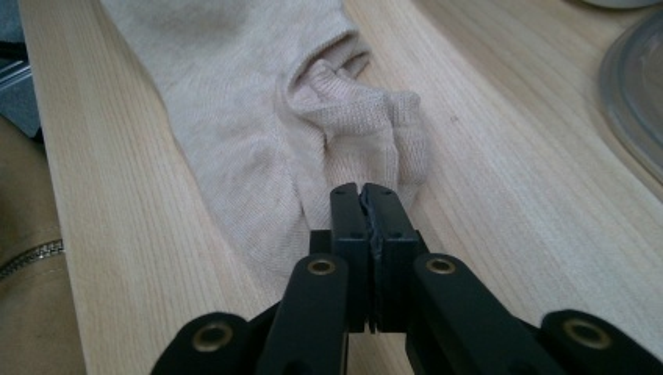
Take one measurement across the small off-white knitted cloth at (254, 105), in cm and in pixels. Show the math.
Physical size ≈ 8.8 cm
Edges: (179, 144), (366, 48)
Size in the image = sqrt((366 - 179)^2 + (144 - 48)^2) = 210 px
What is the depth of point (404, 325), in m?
0.069
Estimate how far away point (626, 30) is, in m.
0.124
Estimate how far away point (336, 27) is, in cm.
12.7
